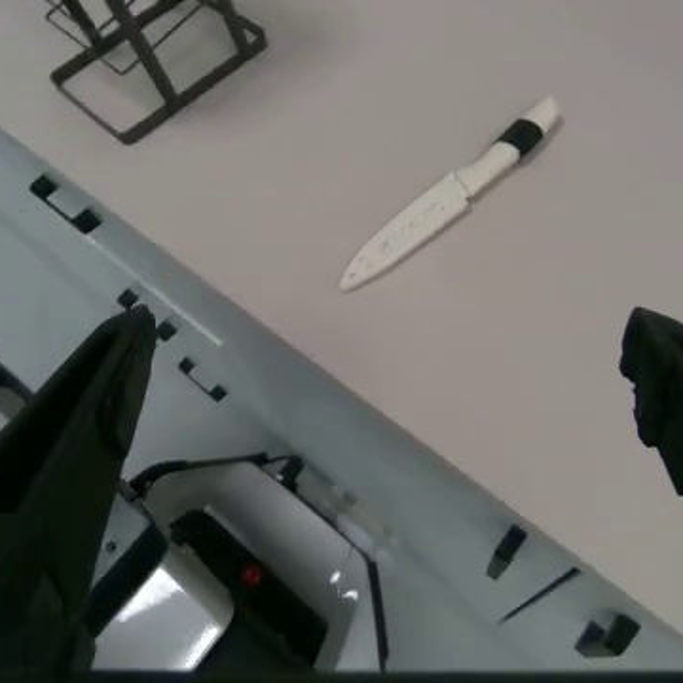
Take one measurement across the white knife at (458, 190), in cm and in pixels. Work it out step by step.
Physical size ≈ 18.6 cm
Edge pixels: (340, 287), (556, 111)
Size in pixels = √((556 − 340)² + (287 − 111)²) = 279 px
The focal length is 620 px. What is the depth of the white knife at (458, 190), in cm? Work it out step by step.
Distance = focal length × physical size / size in pixels = 620 × 18.6 / 279 = 41.3 cm
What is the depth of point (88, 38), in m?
0.522
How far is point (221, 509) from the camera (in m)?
0.962
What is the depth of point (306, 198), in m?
0.429
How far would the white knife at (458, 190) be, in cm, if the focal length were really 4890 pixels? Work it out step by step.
Distance = focal length × physical size / size in pixels = 4890 × 18.6 / 279 = 326.0 cm
